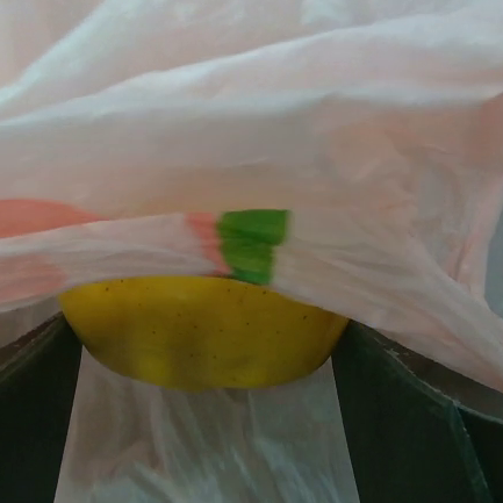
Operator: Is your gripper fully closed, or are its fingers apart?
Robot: Open, with fingers apart
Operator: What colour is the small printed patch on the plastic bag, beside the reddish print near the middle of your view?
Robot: Green
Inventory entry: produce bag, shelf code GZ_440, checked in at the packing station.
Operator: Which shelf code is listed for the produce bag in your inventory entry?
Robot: The shelf code listed for the produce bag is GZ_440.
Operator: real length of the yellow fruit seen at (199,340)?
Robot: Around 71 mm.
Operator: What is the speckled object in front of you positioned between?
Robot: It is between the two dark fingers of the gripper.
